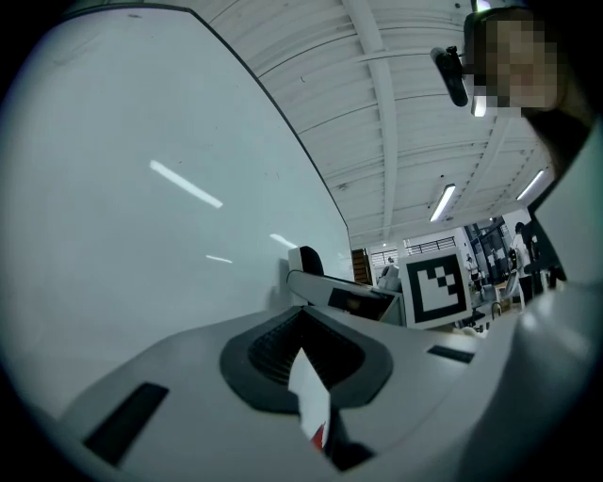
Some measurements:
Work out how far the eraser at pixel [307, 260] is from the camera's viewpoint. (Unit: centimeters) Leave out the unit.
19.4
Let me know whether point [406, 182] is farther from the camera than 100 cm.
Yep.
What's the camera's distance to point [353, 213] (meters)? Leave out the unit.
3.056
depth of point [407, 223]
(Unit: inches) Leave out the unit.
129.5
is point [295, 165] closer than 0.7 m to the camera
Yep.
